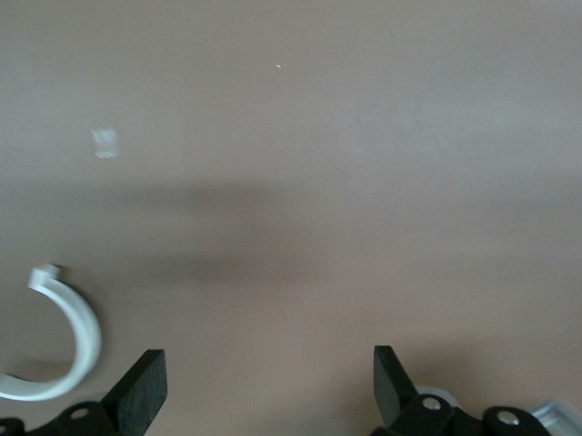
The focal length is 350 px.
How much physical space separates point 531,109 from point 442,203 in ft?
0.459

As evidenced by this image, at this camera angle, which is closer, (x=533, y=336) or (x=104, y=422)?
(x=104, y=422)

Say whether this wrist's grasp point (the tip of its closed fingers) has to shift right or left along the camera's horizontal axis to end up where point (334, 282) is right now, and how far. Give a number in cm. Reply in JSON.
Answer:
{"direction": "right", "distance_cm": 6.0}

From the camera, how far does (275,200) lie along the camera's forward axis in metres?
0.413

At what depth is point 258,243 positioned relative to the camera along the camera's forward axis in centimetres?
42.3

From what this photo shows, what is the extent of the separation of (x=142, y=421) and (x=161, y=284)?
0.327m

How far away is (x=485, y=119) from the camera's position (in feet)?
1.290

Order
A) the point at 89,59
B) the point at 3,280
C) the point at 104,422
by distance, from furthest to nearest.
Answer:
the point at 3,280 > the point at 89,59 > the point at 104,422

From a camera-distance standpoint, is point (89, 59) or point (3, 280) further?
point (3, 280)

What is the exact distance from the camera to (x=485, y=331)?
1.453 ft

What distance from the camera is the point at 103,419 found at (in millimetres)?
101

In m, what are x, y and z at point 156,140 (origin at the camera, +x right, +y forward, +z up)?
(-0.156, 0.400, 0.093)

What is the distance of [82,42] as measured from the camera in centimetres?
38.0

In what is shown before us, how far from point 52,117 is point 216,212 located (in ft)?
0.699

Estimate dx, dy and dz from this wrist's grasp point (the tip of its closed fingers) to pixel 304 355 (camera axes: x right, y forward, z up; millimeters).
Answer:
(24, 288, -110)

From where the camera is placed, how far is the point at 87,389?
1.526 ft

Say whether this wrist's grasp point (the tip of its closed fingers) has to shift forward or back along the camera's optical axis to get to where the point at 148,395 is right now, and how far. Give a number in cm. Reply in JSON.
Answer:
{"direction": "back", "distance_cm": 3.2}

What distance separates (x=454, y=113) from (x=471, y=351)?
29.6 centimetres

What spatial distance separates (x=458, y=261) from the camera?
425 millimetres

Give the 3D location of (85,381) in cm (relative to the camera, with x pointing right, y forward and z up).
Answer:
(-27.7, 46.3, -21.3)

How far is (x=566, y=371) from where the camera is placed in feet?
1.481

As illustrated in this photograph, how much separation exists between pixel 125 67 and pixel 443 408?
0.428 meters

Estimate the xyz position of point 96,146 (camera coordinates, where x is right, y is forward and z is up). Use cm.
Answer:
(-22.6, 40.2, 8.7)

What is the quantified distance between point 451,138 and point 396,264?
0.159 metres

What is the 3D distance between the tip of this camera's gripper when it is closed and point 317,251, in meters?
0.264

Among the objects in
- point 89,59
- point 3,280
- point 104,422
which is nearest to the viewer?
point 104,422
